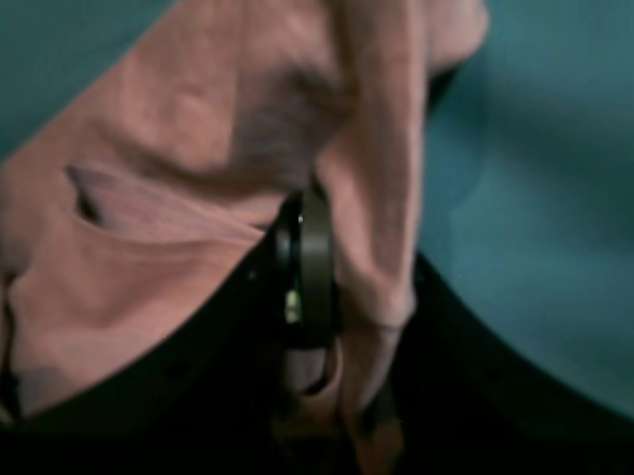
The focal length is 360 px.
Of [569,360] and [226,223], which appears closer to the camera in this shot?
[569,360]

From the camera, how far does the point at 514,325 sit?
98mm

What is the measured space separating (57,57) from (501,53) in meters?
0.199

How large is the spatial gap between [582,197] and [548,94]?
0.090 ft

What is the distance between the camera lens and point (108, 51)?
16.5 cm

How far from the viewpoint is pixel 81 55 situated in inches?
6.82

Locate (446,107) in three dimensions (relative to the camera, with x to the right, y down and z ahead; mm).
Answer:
(37, -37, 100)

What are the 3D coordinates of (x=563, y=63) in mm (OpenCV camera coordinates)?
(61, -43, 86)

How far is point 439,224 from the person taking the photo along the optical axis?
0.104 metres

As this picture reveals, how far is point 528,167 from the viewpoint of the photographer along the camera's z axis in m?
0.092

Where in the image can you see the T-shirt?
(176, 198)

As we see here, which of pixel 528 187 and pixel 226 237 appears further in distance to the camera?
pixel 226 237

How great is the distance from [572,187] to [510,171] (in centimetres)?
1.5

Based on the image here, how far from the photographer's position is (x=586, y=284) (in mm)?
90

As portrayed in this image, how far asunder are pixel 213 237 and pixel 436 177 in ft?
0.244

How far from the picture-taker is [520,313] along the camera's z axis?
97 millimetres

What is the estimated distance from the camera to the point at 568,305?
9.2 cm

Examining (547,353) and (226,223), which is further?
(226,223)
